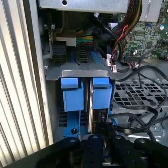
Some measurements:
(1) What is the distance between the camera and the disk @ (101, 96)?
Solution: 5.8 in
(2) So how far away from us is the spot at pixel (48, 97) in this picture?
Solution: 5.3 in
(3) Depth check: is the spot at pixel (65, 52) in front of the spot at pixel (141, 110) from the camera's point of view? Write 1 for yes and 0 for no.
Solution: 1
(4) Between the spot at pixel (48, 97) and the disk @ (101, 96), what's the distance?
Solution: 2.2 in
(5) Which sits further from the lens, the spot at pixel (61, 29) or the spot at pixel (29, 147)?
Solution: the spot at pixel (29, 147)
